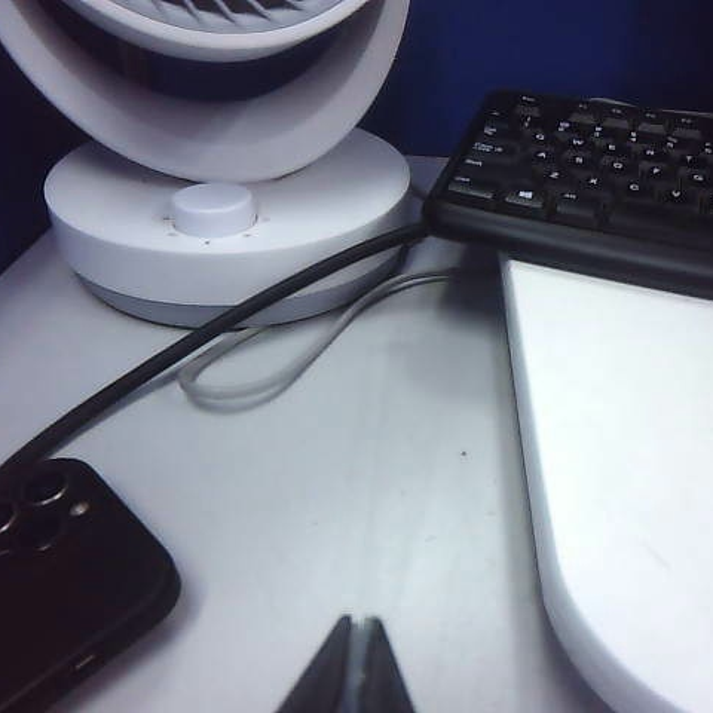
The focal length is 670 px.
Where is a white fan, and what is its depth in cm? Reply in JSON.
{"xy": [228, 225], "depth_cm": 33.3}
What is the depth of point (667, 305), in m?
0.286
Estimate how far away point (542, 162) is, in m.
0.341
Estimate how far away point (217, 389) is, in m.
0.314
